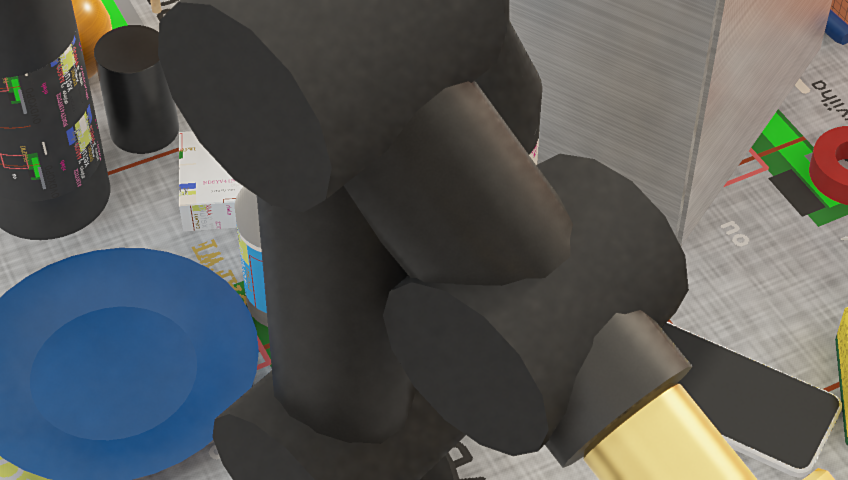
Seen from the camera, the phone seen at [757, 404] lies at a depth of 104.6cm.
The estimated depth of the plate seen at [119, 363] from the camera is 107.2cm.
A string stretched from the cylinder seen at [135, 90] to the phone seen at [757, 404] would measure 48.0cm.
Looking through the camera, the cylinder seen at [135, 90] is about 115.6cm away.
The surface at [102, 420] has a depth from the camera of 104.3cm.
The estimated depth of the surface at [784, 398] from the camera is 104.9cm.
